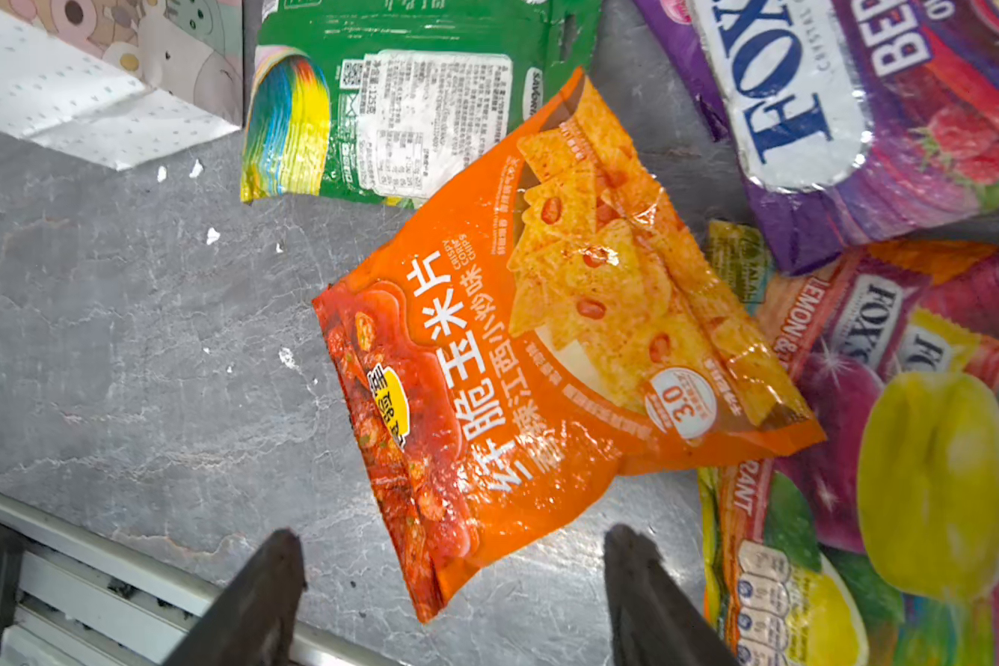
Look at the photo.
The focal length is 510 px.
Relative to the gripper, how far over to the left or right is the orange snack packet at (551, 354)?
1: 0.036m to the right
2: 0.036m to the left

1

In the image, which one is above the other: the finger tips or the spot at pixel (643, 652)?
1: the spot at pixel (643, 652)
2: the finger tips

2

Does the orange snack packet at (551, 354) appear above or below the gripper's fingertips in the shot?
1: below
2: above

2

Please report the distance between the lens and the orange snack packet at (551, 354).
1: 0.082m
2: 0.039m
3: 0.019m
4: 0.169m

4

